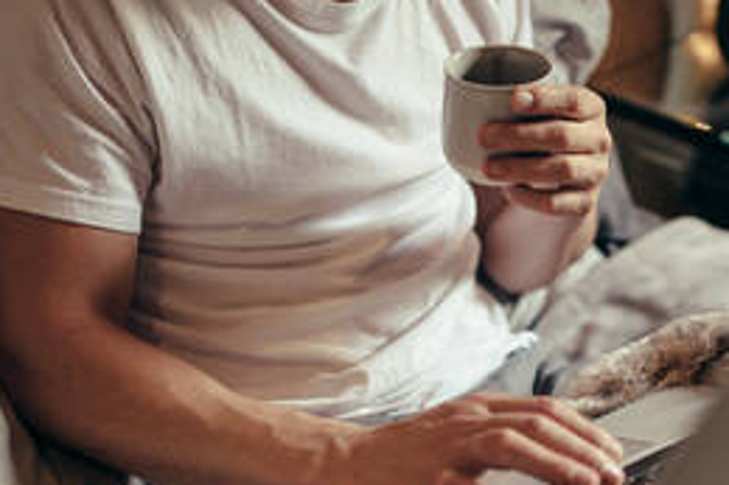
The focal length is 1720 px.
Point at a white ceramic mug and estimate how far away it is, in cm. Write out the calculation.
Position in the image: (483, 99)
Endpoints: (450, 164), (511, 46)
Span in pixels = √((511 − 450)² + (164 − 46)²) = 133 px
Physical span ≈ 9.2 cm
Distance = focal length × physical span / span in pixels = 1720 × 9.2 / 133 = 119.0 cm
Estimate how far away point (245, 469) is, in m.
1.205
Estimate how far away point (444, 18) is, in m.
1.377
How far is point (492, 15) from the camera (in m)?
1.408
